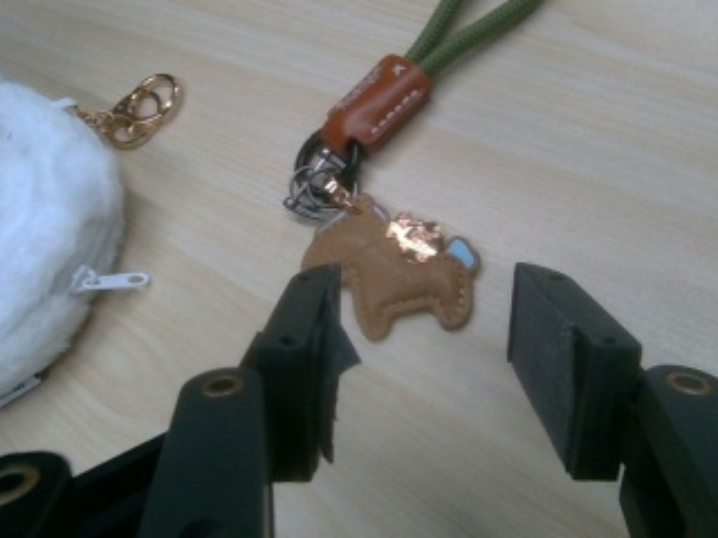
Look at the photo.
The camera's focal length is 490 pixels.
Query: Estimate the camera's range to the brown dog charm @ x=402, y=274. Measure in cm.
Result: 15.0 cm
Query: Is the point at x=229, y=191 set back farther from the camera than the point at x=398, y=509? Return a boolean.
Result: True
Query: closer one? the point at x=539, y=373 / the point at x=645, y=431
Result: The point at x=645, y=431
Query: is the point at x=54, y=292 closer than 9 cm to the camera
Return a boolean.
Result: False
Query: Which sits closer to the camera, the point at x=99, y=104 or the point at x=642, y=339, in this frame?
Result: The point at x=642, y=339
